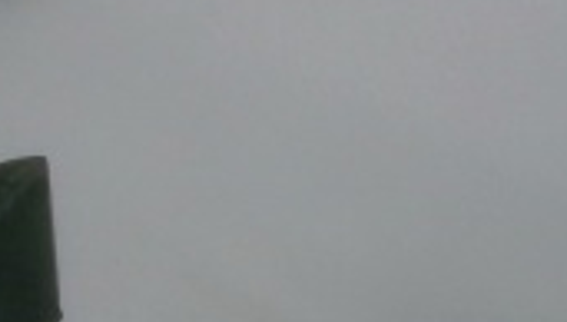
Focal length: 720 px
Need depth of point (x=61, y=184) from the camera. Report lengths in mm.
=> I'd estimate 280 mm.
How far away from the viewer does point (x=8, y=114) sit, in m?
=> The depth is 0.313 m.
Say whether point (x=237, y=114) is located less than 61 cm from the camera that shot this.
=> Yes.
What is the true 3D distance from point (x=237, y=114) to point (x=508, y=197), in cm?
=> Best guess: 11.6 cm.
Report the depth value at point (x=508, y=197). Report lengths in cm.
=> About 27.1 cm from the camera.
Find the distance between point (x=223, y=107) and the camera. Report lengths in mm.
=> About 315 mm from the camera.
